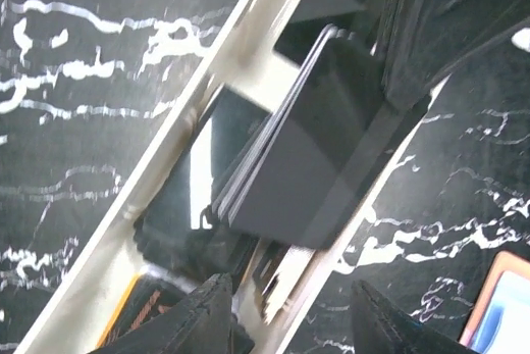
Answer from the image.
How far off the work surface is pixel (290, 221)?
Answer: 9.0 centimeters
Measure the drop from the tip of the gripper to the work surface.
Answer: 13.3 centimeters
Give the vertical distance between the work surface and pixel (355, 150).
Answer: 10.1 centimeters
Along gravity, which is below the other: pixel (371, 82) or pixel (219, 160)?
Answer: pixel (219, 160)
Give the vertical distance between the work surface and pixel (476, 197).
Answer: 0.0 centimeters
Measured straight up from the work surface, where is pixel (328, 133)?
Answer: 10.9 centimeters
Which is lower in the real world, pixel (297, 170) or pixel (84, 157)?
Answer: pixel (84, 157)
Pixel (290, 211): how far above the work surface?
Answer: 9.3 centimeters
